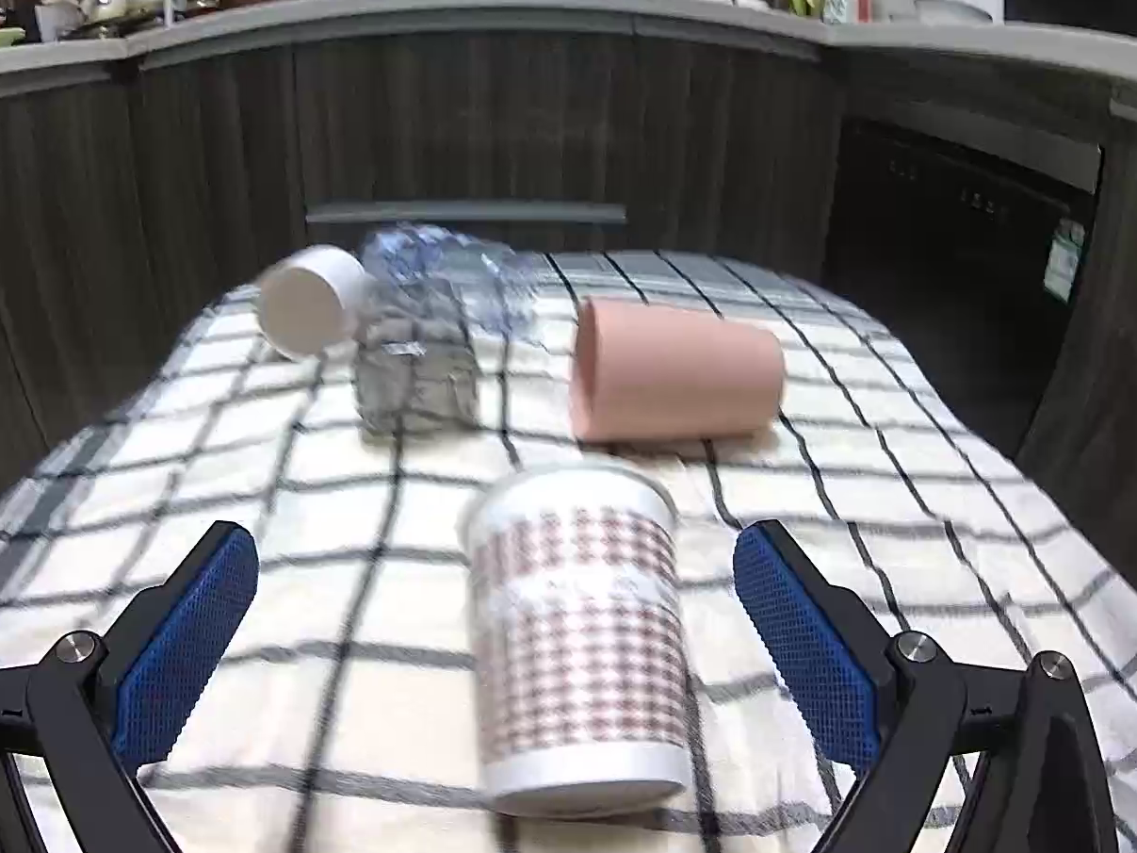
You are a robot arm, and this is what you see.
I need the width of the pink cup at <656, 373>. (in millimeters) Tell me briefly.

Edge to edge, the pink cup at <656, 373> spans 65 mm.

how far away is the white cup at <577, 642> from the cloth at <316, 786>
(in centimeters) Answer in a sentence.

The distance of the cloth at <316, 786> from the white cup at <577, 642> is about 9.5 cm.

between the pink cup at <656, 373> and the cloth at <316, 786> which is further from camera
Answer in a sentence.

Of the pink cup at <656, 373> and the cloth at <316, 786>, the camera is farther from the pink cup.

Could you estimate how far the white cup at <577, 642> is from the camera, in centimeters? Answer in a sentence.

Measured from the camera, the white cup at <577, 642> is 12.7 cm away.

